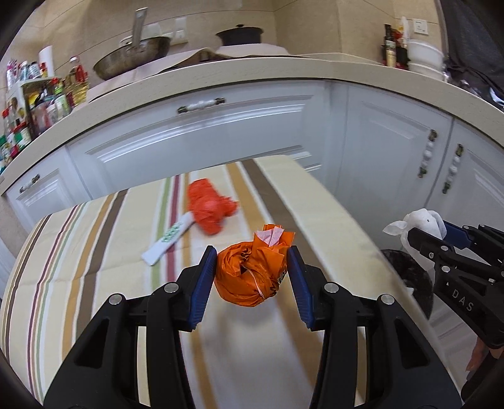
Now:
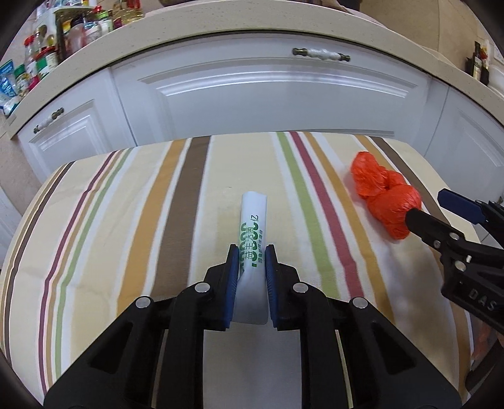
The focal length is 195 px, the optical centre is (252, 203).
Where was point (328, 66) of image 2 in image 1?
[211, 112]
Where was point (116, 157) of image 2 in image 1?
[77, 208]
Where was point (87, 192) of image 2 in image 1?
[60, 233]
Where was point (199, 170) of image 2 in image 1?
[116, 212]
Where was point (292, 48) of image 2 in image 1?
[177, 109]
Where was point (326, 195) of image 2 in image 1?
[176, 215]
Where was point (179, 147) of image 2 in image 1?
[111, 198]
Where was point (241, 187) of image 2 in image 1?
[133, 218]
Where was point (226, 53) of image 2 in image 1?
[134, 125]
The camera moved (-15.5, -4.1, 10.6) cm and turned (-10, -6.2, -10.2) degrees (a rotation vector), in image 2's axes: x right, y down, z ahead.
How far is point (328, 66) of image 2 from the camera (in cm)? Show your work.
In image 1: (211, 112)
Lens distortion: too large to triangulate
Depth ≈ 29.2 cm
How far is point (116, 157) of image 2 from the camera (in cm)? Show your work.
In image 1: (77, 208)
Lens distortion: too large to triangulate
Depth ≈ 25.8 cm
